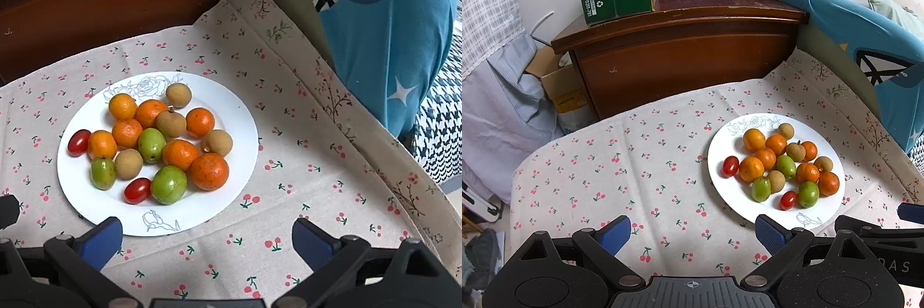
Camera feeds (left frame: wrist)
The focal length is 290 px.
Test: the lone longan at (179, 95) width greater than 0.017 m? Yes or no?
yes
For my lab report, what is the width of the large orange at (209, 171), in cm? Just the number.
3.3
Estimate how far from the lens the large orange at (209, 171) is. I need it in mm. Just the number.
239
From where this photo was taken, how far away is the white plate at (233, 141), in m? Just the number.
0.284
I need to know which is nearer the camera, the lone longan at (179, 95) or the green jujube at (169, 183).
green jujube
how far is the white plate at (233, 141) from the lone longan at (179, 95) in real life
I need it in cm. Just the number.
7.8
